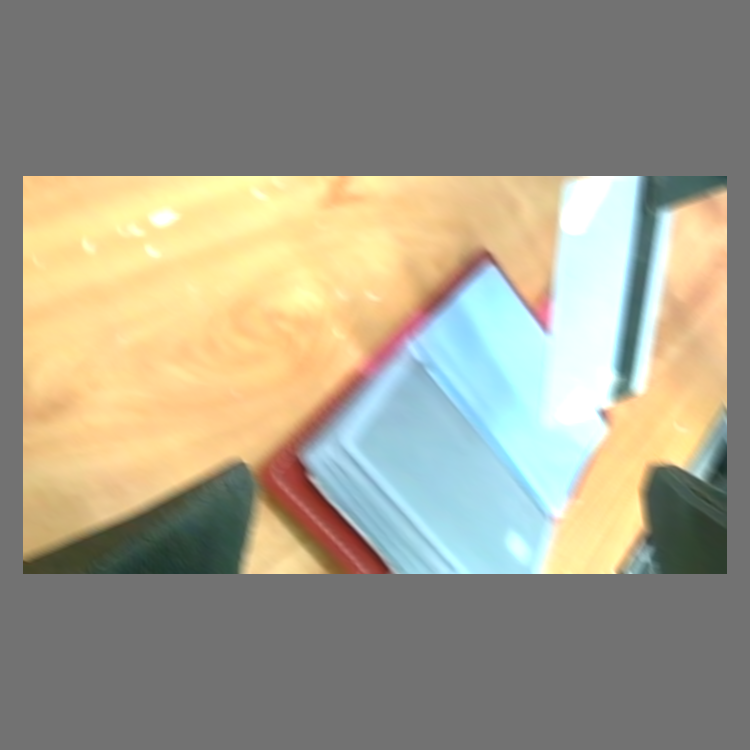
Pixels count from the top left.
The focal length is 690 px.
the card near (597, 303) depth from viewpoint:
0.22 meters
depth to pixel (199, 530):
0.12 meters
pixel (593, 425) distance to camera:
0.31 meters
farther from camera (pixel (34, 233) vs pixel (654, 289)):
pixel (654, 289)
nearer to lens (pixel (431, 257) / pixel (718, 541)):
pixel (718, 541)
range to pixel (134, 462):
0.19 meters
